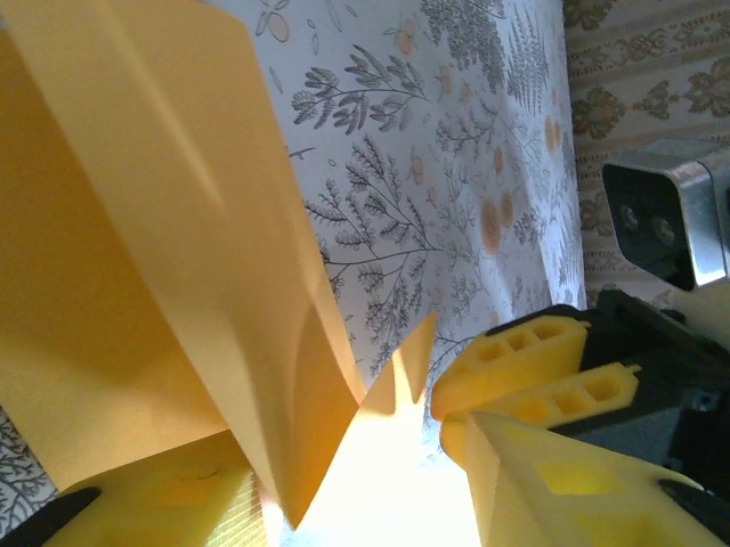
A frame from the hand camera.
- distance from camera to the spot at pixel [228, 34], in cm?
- Roughly 13.0 centimeters
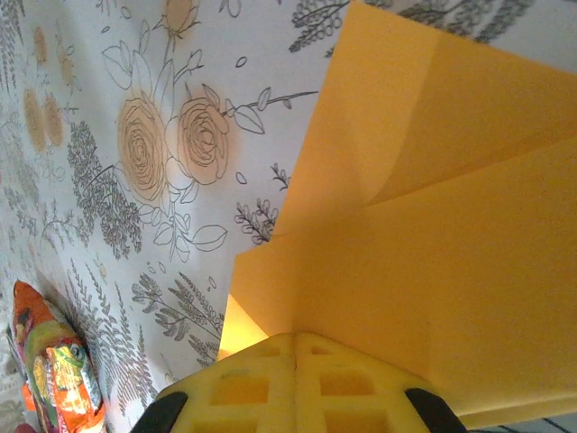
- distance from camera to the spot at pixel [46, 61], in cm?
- Roughly 18.8 centimeters
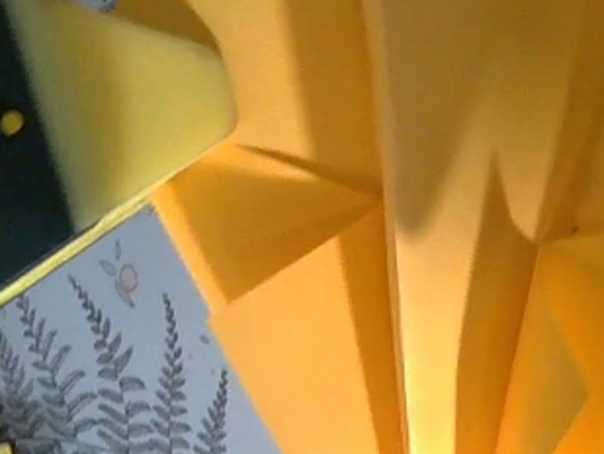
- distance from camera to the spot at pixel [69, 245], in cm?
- Roughly 12.2 centimeters
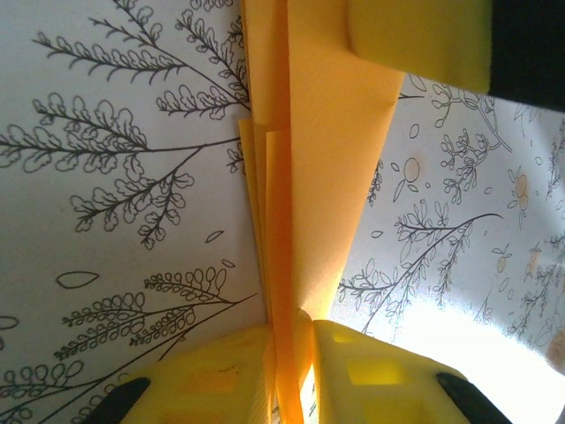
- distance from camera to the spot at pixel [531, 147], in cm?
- Roughly 18.0 centimeters
